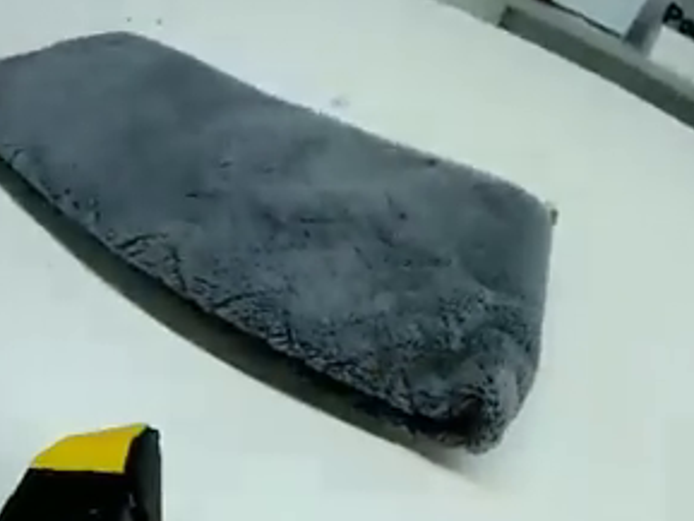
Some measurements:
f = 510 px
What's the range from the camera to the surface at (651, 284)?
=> Roughly 0.322 meters.
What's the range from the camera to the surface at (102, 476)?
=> Roughly 0.080 meters.
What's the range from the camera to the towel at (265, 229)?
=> Roughly 0.215 meters.
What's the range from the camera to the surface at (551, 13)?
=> Roughly 1.704 meters.
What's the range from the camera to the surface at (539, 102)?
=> Roughly 0.562 meters.
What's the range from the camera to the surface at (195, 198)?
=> Roughly 0.220 meters.
